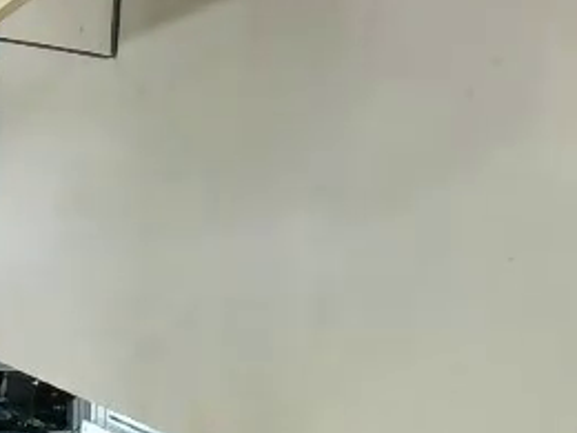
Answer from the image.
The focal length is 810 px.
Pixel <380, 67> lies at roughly 52.9 centimeters from the camera.
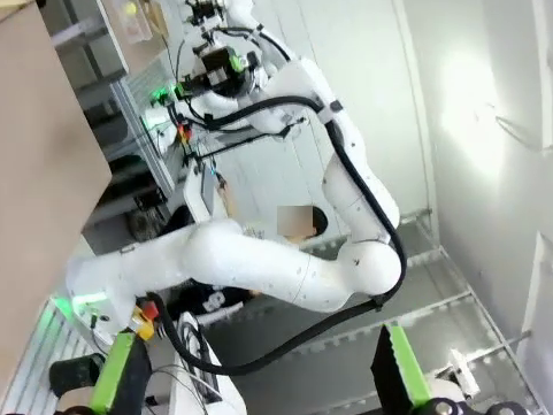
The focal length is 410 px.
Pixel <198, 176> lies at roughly 237.9 centimeters from the camera.
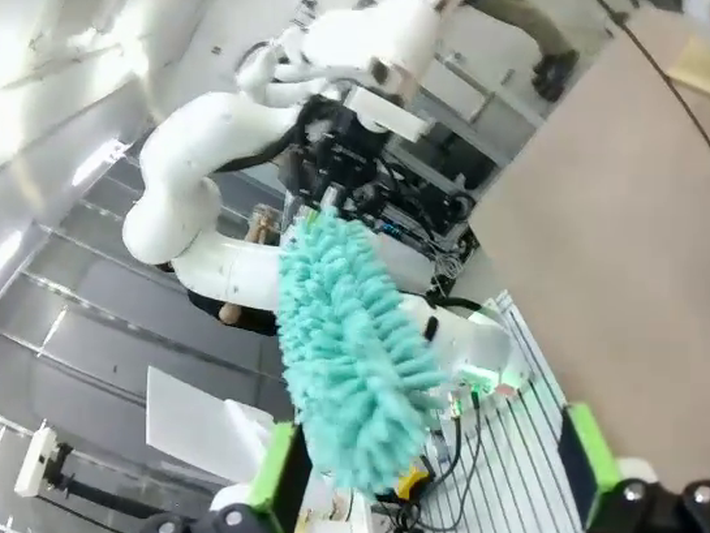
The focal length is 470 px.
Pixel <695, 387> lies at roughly 38.4 centimeters from the camera.
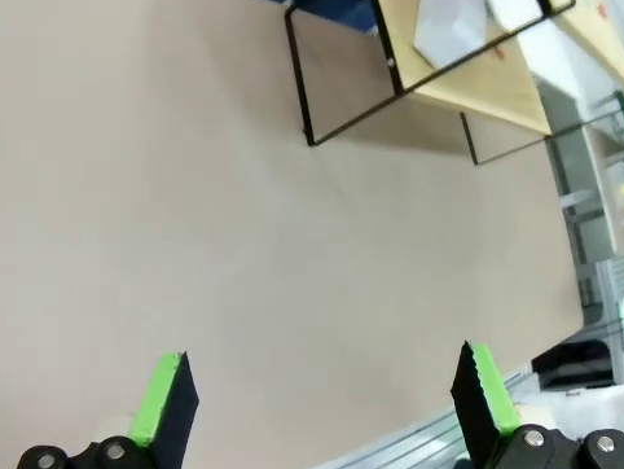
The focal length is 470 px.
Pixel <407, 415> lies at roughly 57.4 centimeters from the camera.
